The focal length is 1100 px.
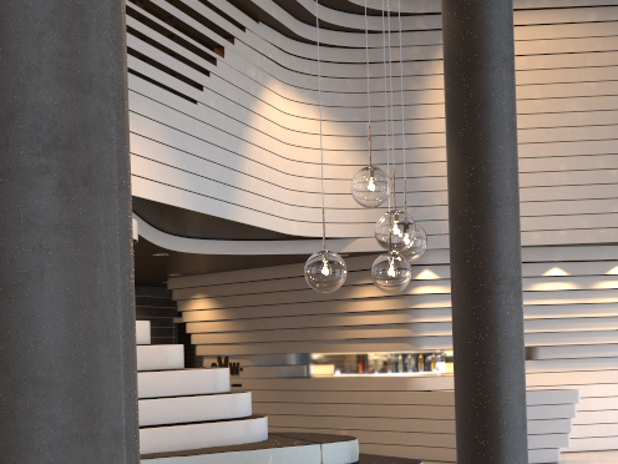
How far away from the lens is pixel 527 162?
44.6ft

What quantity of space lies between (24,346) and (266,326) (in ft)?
48.5

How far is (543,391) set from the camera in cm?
1341

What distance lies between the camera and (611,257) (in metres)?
14.0

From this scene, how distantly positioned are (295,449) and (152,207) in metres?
3.65

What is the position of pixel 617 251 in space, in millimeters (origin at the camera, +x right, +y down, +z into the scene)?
(3952, 252, 14013)

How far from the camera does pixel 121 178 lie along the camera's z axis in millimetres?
1575

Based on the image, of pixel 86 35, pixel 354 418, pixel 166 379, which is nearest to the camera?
pixel 86 35

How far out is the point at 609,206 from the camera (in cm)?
1345

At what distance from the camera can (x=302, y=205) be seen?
13340 mm

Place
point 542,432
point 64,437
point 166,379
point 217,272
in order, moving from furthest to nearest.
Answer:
point 217,272, point 542,432, point 166,379, point 64,437

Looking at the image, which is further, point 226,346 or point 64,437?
point 226,346

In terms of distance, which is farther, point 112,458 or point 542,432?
point 542,432

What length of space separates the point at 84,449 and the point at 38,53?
524mm

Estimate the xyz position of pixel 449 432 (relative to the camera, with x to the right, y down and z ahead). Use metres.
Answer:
(1.80, 2.56, 13.85)

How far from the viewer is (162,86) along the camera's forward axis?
10.2 m

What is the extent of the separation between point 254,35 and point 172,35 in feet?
6.85

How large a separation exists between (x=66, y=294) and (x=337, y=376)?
14424 millimetres

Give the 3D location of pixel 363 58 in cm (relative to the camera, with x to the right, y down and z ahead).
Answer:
(68, -214, 1387)

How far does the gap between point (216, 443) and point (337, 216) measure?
6.53 metres

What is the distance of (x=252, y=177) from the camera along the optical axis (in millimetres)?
12049

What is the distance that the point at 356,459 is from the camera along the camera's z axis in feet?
25.1
